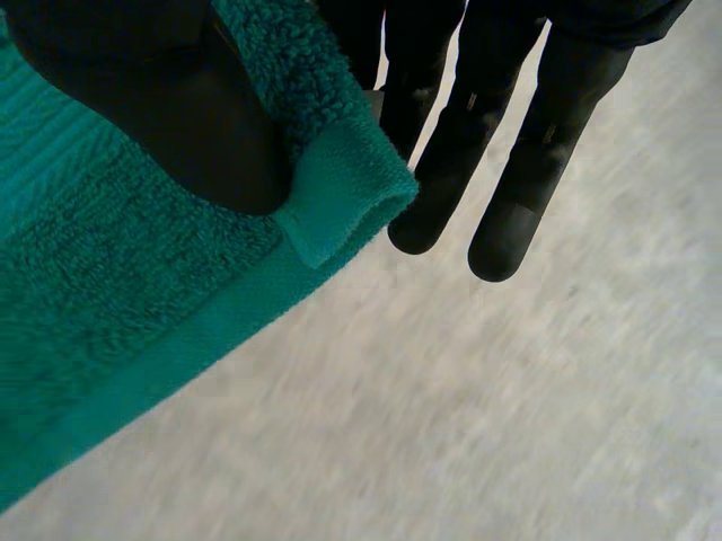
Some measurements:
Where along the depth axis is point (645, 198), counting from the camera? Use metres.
0.620 metres
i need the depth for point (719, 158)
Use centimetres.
64.6 centimetres
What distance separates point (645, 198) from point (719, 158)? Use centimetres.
14.3 centimetres
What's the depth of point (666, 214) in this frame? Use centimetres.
62.3 centimetres
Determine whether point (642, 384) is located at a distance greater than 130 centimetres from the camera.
No
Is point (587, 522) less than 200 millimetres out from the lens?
No
